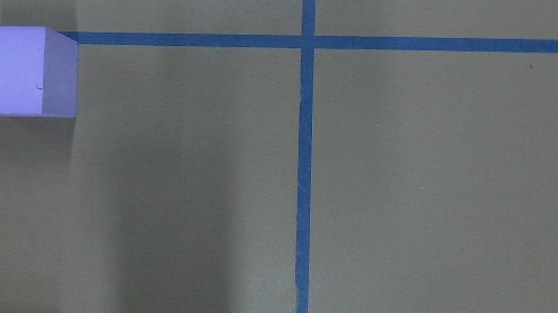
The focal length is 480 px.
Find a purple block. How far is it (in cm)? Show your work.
Position in the image: (17, 70)
Edges: (16, 116), (18, 26)
Apparent size = √((18 - 16)² + (116 - 26)²) = 90 px
Real size ≈ 6.1 cm
Depth = focal length × real size / apparent size = 480 × 6.1 / 90 = 32.5 cm
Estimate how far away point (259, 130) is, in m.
0.372
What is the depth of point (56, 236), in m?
0.378
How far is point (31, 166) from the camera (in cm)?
38.4
